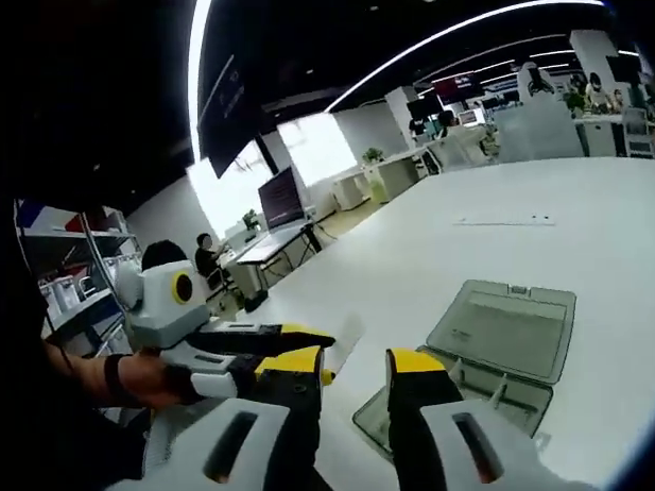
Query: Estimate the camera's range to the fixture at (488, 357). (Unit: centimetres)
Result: 16 centimetres
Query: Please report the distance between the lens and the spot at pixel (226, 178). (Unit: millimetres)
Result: 4003 millimetres
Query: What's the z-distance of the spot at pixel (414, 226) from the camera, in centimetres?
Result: 65 centimetres
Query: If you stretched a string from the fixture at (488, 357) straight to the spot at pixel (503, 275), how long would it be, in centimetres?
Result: 18 centimetres
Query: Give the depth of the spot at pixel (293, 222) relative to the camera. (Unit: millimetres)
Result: 947 millimetres
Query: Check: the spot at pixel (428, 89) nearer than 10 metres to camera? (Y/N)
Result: Y
